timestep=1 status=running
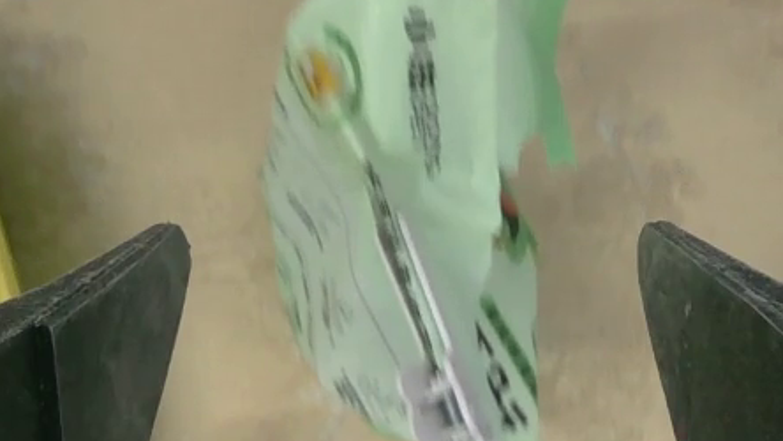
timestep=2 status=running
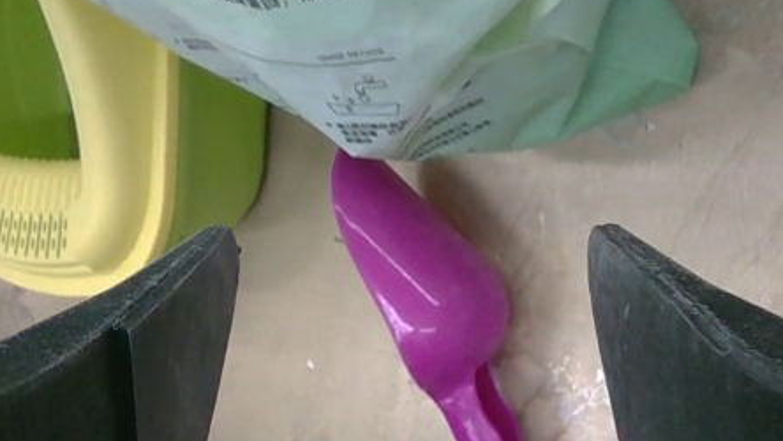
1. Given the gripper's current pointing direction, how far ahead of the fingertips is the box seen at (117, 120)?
16.1 centimeters
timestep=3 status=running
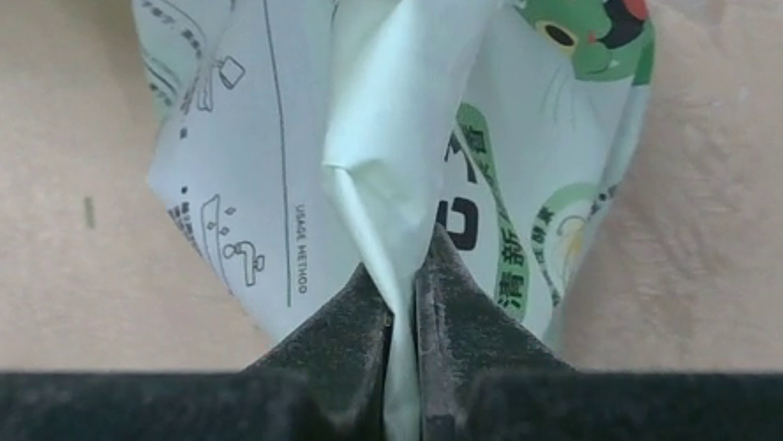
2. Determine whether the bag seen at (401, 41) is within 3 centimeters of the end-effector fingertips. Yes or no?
no
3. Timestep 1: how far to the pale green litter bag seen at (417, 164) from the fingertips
16.5 centimeters
